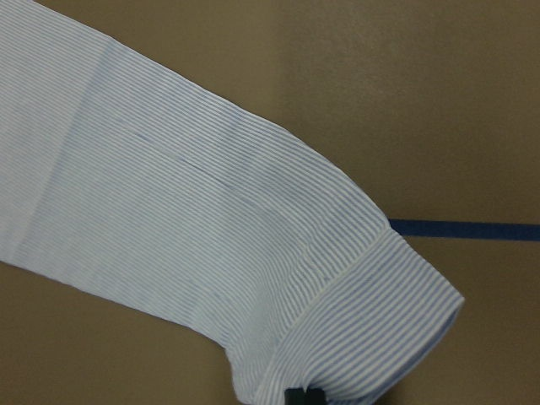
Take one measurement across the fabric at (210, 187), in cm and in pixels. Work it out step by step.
Real size: about 15.3 cm
Edges: (139, 309), (254, 114)
Apparent size = sqrt((254 - 139)^2 + (309 - 114)^2) = 226 px
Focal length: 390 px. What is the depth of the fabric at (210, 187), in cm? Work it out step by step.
Distance from the camera = focal length * real size / apparent size = 390 * 15.3 / 226 = 26.4 cm
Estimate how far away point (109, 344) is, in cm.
26.7
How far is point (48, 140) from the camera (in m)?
0.288
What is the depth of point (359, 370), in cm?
14.6
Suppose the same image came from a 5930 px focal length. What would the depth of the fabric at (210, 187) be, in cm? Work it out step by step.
Distance from the camera = focal length * real size / apparent size = 5930 * 15.3 / 226 = 401.5 cm
